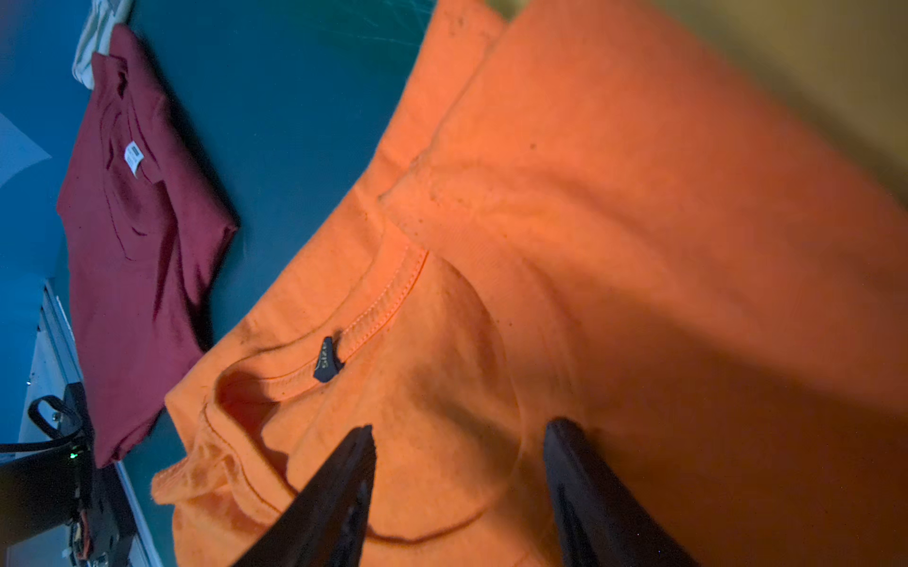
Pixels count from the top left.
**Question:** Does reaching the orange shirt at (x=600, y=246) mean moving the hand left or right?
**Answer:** right

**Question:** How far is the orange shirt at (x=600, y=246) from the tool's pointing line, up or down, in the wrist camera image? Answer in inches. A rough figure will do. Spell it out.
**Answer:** up by two inches

